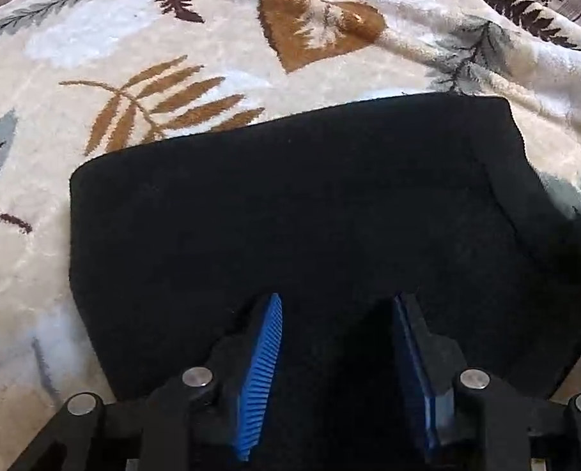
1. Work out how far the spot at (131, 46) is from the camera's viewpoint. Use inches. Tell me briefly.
Estimated at 9.2 inches.
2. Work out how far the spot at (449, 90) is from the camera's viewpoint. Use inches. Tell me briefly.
Estimated at 10.1 inches.
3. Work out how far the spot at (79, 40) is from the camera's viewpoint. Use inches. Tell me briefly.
Estimated at 9.1 inches.
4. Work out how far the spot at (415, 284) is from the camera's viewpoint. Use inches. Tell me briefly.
Estimated at 5.3 inches.
